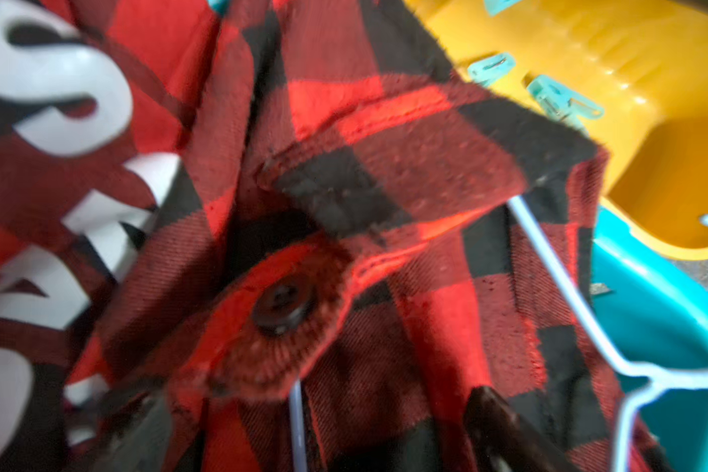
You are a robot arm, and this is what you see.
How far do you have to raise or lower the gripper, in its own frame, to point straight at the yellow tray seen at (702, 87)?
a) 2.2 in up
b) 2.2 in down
a
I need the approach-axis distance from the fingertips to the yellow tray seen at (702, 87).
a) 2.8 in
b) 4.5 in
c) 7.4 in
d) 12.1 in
c
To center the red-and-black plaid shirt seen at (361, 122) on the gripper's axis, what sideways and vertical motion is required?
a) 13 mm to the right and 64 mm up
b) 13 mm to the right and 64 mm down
a
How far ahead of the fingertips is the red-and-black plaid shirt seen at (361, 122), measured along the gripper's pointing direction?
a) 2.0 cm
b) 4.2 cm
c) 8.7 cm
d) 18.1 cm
b
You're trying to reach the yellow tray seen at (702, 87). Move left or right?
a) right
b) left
a
